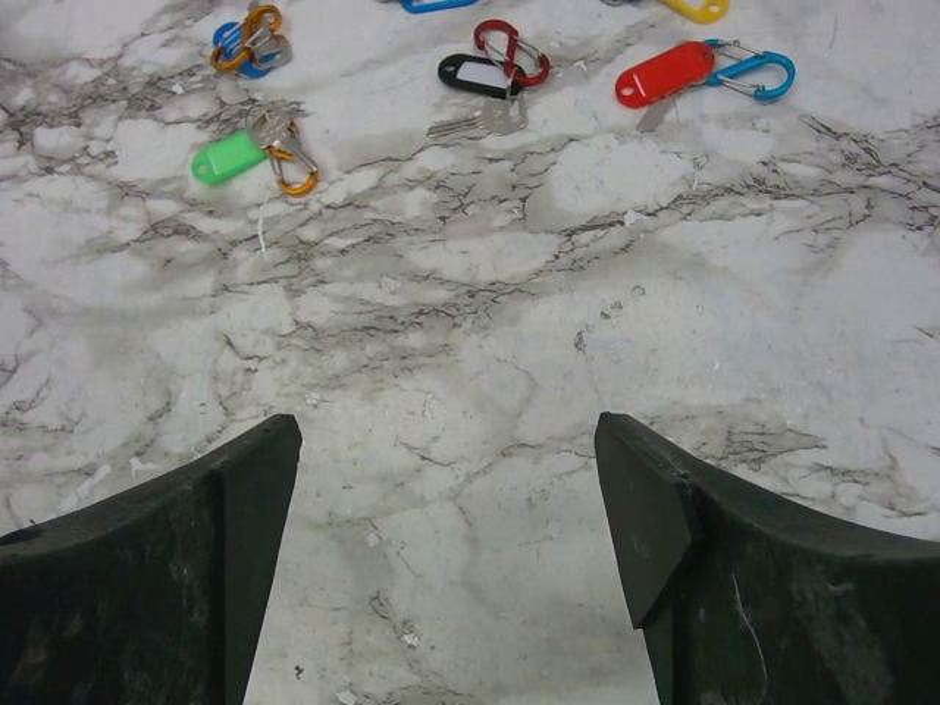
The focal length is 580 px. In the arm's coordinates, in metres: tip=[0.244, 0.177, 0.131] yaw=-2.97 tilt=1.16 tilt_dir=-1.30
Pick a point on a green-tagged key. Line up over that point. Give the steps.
Green-tagged key: at (232, 154)
Where the gripper would land: (509, 463)
Error right in the image ≈ -0.150 m
Error up in the image ≈ 0.172 m
Image right, in the arm's axes = (cos(yaw), sin(yaw)) = (cos(-2.97), sin(-2.97)) = (-0.985, -0.171)
Image up, in the arm's axes = (-sin(yaw), cos(yaw)) = (0.171, -0.985)
Move = error right × image right + error up × image up = -0.150 × (-0.985, -0.171) + 0.172 × (0.171, -0.985) = (0.177, -0.144) m
Goal = tip + move = (0.244, 0.177) + (0.177, -0.144) = (0.421, 0.033) m
Length of the move = √(0.177² + (-0.144)²) = 0.228 m
Lined up before moving (within 0.02 m)? 0.228 ≥ 0.02, so no
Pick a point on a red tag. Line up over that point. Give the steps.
Red tag: at (686, 65)
Where the gripper would land: (509, 463)
Error right in the image ≈ 0.094 m
Error up in the image ≈ 0.189 m
Image right, in the arm's axes = (cos(yaw), sin(yaw)) = (cos(-2.97), sin(-2.97)) = (-0.985, -0.171)
Image up, in the arm's axes = (-sin(yaw), cos(yaw)) = (0.171, -0.985)
Move = error right × image right + error up × image up = 0.094 × (-0.985, -0.171) + 0.189 × (0.171, -0.985) = (-0.060, -0.202) m
Goal = tip + move = (0.244, 0.177) + (-0.060, -0.202) = (0.184, -0.025) m
Length of the move = √((-0.060)² + (-0.202)²) = 0.211 m
Lined up before moving (within 0.02 m)? 0.211 ≥ 0.02, so no
